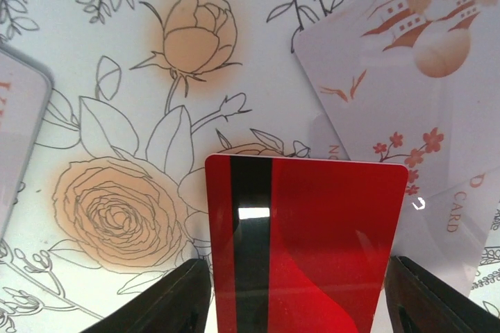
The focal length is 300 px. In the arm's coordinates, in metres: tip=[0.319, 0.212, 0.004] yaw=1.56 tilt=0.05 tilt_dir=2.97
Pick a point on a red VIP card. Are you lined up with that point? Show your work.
Red VIP card: at (305, 213)
Going straight down, the gripper lands at: (301, 275)
Gap right in the image ≈ 0.002 m
Gap up in the image ≈ 0.024 m
Image right, in the arm's axes = (cos(yaw), sin(yaw)) = (cos(1.56), sin(1.56)) = (0.011, 1.000)
Image up, in the arm's axes = (-sin(yaw), cos(yaw)) = (-1.000, 0.011)
Move = gap right × image right + gap up × image up = 0.002 × (0.011, 1.000) + 0.024 × (-1.000, 0.011) = (-0.024, 0.002) m
Goal = tip + move = (0.319, 0.212) + (-0.024, 0.002) = (0.295, 0.214) m
Length of the move = √((-0.024)² + 0.002²) = 0.024 m
Lined up (within 0.02 m)? 0.024 ≥ 0.02, so no
